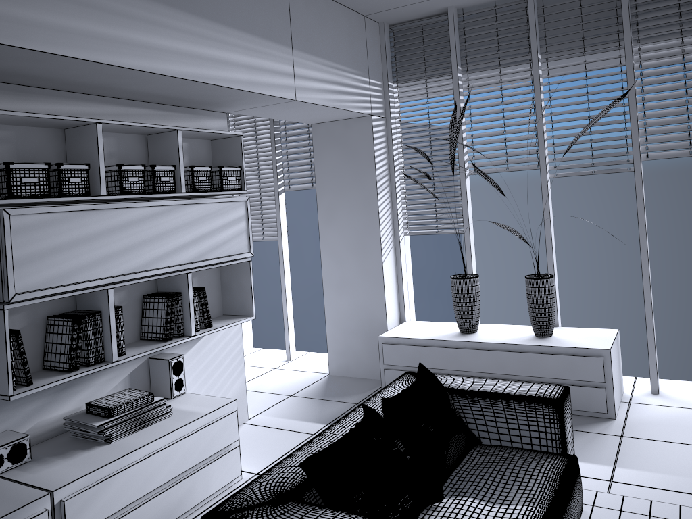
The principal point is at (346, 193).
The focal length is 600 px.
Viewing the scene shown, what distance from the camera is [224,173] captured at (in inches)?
150

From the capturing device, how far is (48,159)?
3.06 m

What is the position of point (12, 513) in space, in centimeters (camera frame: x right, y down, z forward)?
(-126, 121, 225)

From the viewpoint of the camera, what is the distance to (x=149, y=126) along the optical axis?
3303 mm

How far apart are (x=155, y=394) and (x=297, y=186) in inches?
108

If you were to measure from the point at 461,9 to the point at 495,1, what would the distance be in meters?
0.30

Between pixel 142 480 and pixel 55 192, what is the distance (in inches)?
55.2

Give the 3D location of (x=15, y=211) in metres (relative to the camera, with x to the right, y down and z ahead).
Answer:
(-1.44, 0.08, 2.58)

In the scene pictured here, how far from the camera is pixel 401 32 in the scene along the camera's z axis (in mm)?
5468

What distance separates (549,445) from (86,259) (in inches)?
92.7

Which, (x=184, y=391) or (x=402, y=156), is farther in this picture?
(x=402, y=156)

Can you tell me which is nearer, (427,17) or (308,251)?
(427,17)

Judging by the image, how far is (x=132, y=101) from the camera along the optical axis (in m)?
3.57

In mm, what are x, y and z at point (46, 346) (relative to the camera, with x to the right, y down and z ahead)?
(-1477, 756, 2941)

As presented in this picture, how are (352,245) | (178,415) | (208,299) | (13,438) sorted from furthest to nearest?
(352,245) > (208,299) > (178,415) > (13,438)

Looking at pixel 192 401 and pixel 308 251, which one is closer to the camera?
pixel 192 401

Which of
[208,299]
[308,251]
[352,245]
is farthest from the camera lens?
[308,251]

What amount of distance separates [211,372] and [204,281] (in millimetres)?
614

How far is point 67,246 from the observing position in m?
2.80

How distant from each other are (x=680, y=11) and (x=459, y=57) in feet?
5.27

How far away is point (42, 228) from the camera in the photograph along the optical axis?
2701 millimetres

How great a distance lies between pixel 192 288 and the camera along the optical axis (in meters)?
3.51

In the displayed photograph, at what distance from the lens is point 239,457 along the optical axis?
3326 mm
